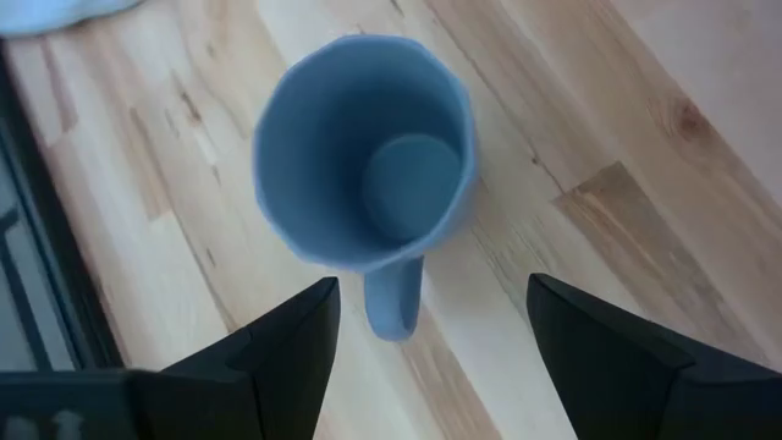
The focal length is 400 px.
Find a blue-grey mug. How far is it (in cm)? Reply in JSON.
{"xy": [364, 165], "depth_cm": 23.9}
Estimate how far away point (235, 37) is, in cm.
28.6
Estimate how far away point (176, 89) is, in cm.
29.8
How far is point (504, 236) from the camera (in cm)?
22.3
